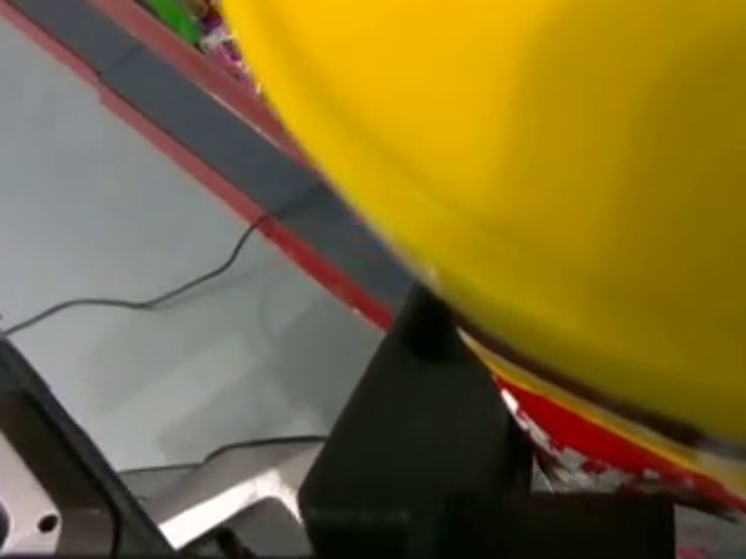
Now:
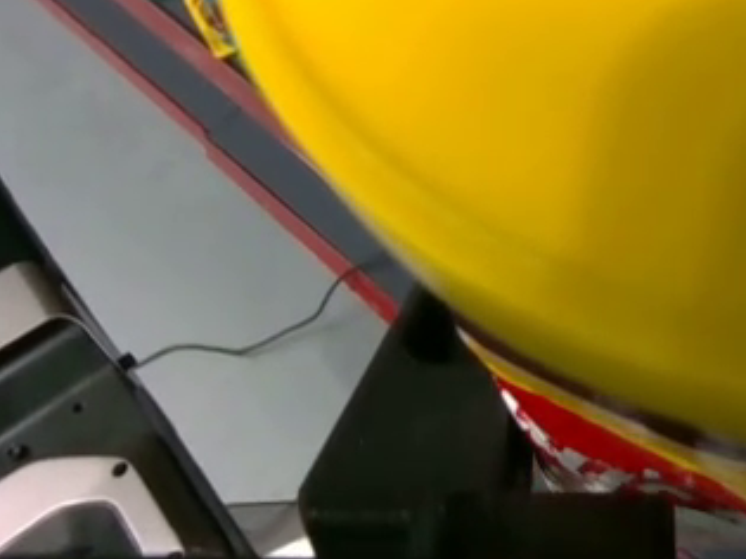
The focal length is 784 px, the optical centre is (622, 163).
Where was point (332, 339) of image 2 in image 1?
[246, 291]
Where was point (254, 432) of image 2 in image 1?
[163, 387]
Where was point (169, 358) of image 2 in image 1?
[64, 314]
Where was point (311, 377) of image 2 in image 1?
[223, 329]
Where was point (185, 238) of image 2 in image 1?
[78, 187]
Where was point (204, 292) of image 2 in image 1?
[102, 244]
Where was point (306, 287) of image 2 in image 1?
[216, 238]
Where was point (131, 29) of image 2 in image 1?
out of view
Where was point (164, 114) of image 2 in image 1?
[48, 56]
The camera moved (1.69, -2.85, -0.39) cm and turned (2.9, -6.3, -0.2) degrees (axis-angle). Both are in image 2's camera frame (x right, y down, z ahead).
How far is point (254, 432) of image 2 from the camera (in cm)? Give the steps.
Same point in image 1: (163, 387)
Lens distortion: small
With the camera's turn undone = (163, 387) rotated by (-2.9, 6.3, 0.2) degrees = (265, 415)
Shift in y = 415 - 432 = -17 px
Pixels from centre = 415 - 163 = 252 px
Depth = (focal length * move down - pixels from centre * move ahead) / shift = (784 * (-2.85) - 252 * (-0.39)) / (-17) = (-2234.4 - (-98.28)) / (-17) = -2136.12 / (-17) = 125.7 cm
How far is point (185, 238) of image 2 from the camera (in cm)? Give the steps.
Same point in image 1: (78, 187)
Lens distortion: small
With the camera's turn undone = (78, 187) rotated by (-2.9, 6.3, 0.2) degrees = (196, 222)
Shift in y = 222 - 238 = -16 px
Pixels from centre = 222 - 163 = 59 px
Depth = (focal length * move down - pixels from centre * move ahead) / shift = (784 * (-2.85) - 59 * (-0.39)) / (-16) = (-2234.4 - (-23.01)) / (-16) = -2211.39 / (-16) = 138.2 cm
